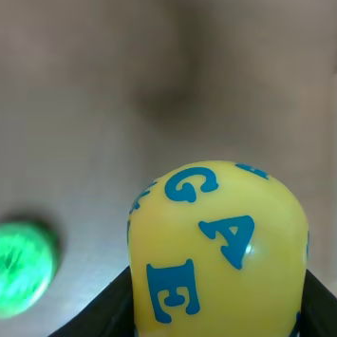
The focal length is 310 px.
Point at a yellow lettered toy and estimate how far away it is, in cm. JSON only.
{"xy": [217, 244], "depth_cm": 6.7}
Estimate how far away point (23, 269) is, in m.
0.196
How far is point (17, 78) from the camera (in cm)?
22.5
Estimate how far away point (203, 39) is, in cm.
25.5
